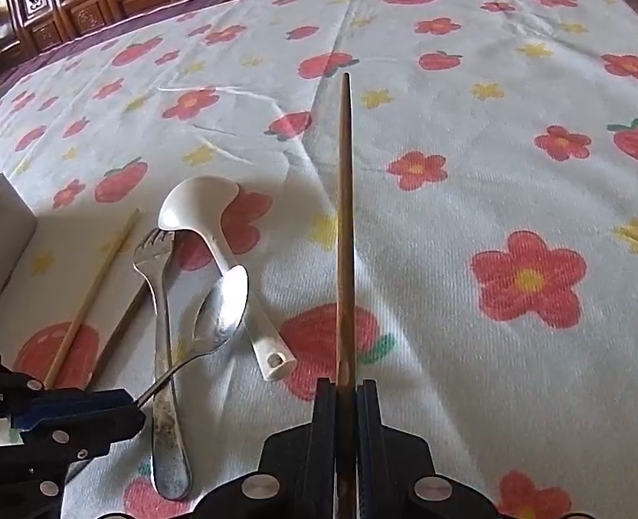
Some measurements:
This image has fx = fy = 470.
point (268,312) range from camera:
9.0 inches.
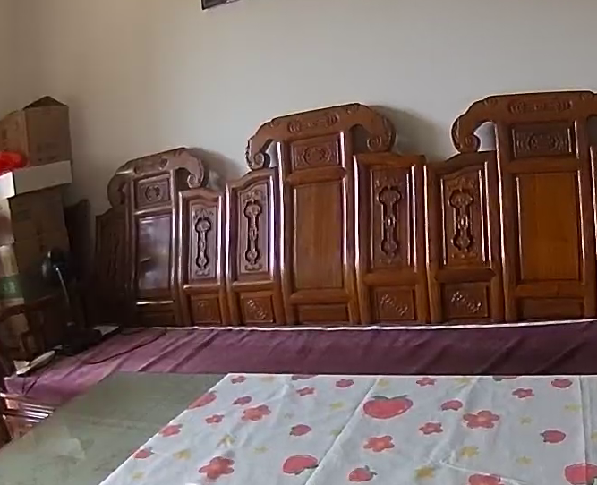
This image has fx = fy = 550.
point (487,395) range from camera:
32.0 inches.
